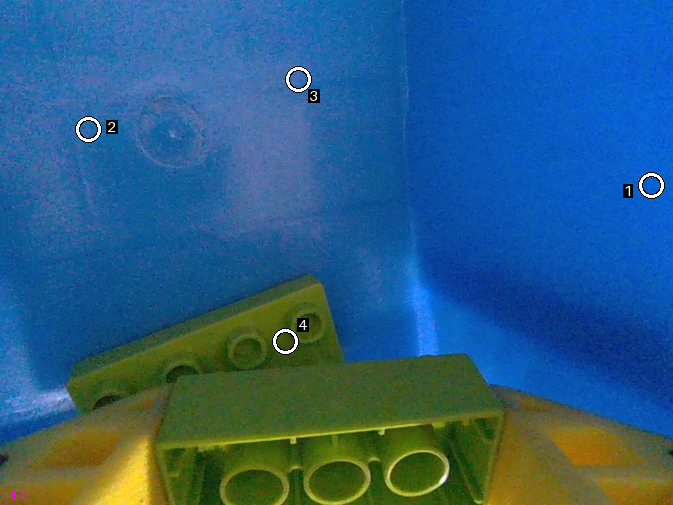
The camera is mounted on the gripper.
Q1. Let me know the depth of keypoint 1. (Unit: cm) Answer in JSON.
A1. {"answer_cm": 6.5}

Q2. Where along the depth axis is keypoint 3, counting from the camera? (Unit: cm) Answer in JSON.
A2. {"answer_cm": 10.0}

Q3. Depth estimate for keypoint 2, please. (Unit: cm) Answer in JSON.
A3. {"answer_cm": 9.0}

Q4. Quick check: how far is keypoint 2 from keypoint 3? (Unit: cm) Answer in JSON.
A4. {"answer_cm": 4.9}

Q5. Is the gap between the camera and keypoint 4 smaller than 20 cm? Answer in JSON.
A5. {"answer": true}

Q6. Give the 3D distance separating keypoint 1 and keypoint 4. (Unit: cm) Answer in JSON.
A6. {"answer_cm": 8.0}

